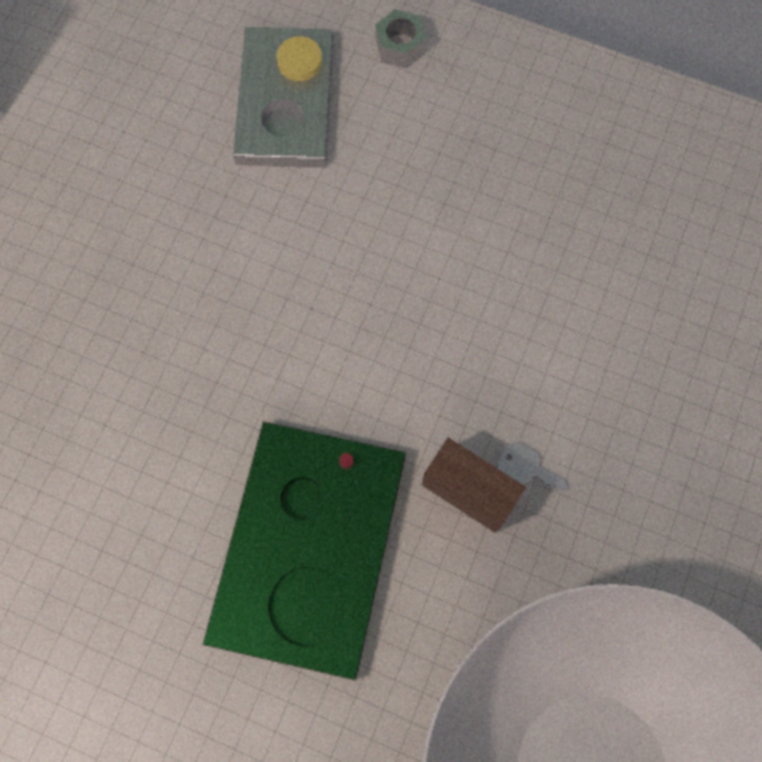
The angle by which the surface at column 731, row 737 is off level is 44°.
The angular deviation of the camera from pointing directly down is 17°.
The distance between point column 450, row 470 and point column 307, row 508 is 9 cm.
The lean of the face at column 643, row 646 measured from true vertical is 47°.
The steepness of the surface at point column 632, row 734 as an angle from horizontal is 0°.
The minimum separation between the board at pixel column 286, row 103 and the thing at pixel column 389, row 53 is 3 cm.
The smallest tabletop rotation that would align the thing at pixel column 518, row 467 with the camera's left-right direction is 29°.
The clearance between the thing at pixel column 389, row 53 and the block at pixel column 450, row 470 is 27 cm.
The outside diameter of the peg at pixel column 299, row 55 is 3 cm.
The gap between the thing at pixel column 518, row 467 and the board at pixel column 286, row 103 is 22 cm.
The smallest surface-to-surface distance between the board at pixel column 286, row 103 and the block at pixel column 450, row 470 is 21 cm.
